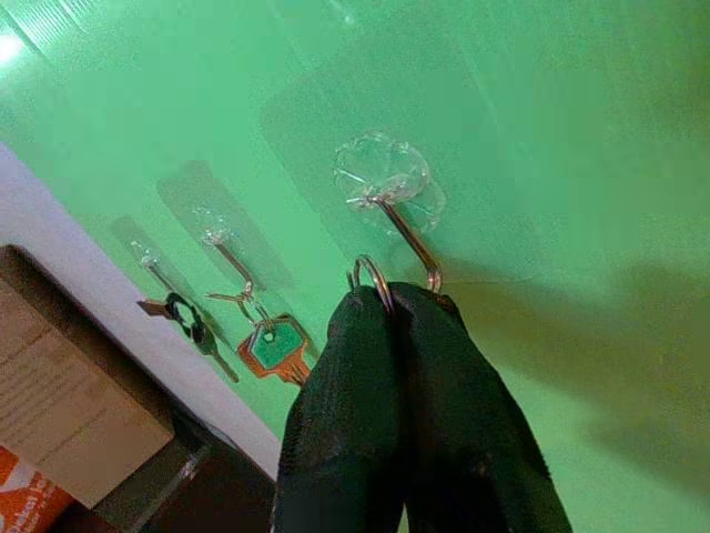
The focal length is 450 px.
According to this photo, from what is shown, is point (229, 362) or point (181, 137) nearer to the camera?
point (181, 137)

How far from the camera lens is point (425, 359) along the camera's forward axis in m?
0.075

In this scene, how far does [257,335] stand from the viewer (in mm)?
177

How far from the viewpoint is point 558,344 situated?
0.316 feet

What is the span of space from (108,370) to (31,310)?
133 millimetres

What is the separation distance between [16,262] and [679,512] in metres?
0.795

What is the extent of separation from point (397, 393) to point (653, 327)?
1.93 inches

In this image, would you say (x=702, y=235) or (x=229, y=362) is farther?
(x=229, y=362)

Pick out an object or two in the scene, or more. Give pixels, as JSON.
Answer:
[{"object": "metal key ring", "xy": [374, 277]}]

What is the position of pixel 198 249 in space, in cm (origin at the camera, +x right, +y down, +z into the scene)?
(-6.6, -0.6, 18.9)

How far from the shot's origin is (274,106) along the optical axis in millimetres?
98

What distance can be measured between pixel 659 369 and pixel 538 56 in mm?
63

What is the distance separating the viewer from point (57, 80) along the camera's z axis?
162 millimetres

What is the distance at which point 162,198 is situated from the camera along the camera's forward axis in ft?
0.578

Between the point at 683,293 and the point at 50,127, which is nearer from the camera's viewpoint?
the point at 683,293

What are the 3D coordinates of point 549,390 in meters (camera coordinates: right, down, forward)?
(0.048, 0.031, 0.108)

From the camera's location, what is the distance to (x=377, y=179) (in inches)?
3.75

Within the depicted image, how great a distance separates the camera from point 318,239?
12.4 centimetres
